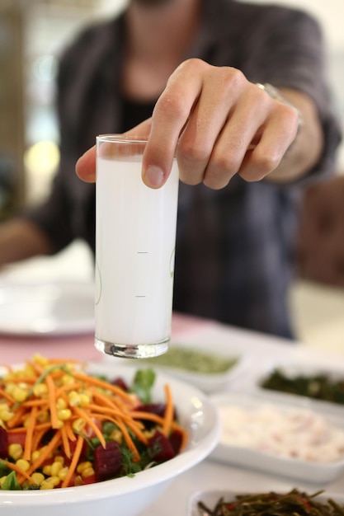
the beet chunk near (107, 462) depth (from camera): 64 cm.
the spot at (199, 175) observed depth: 63 cm.
the spot at (132, 153) to the white milky drink in glass near (133, 252) dist: 6 cm.
the spot at (123, 252) range from camera: 62 cm.
farther item, the white milky drink in glass vs the spot at (307, 433): The spot at (307, 433).
the spot at (132, 153) range from camera: 62 cm.
